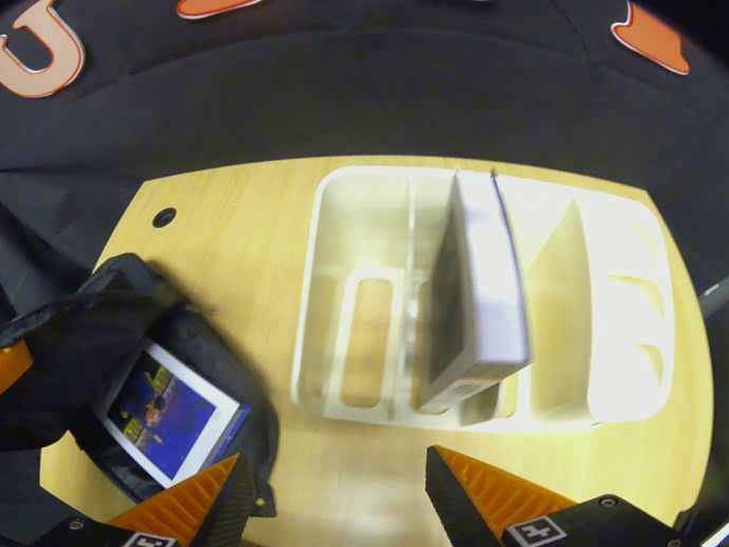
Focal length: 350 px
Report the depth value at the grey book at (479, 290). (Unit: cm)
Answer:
About 18.2cm
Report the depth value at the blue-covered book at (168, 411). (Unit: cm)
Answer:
About 33.1cm
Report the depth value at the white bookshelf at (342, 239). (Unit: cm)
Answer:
About 38.7cm
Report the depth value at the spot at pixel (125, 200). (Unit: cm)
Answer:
About 72.6cm
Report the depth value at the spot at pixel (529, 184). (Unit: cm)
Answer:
About 29.2cm
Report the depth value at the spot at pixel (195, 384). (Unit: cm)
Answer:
About 34.4cm
